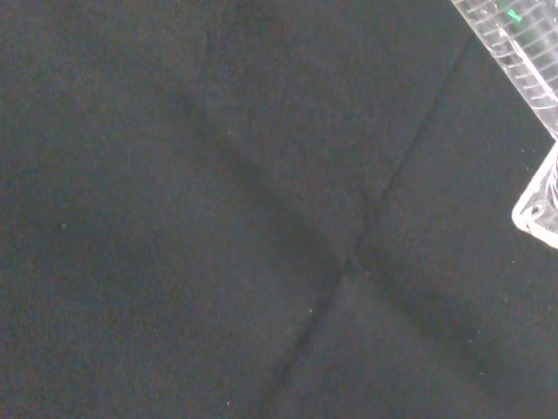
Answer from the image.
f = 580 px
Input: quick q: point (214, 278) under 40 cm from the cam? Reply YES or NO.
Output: YES
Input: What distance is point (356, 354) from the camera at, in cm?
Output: 29.8 cm
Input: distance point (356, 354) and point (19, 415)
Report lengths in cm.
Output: 15.9 cm
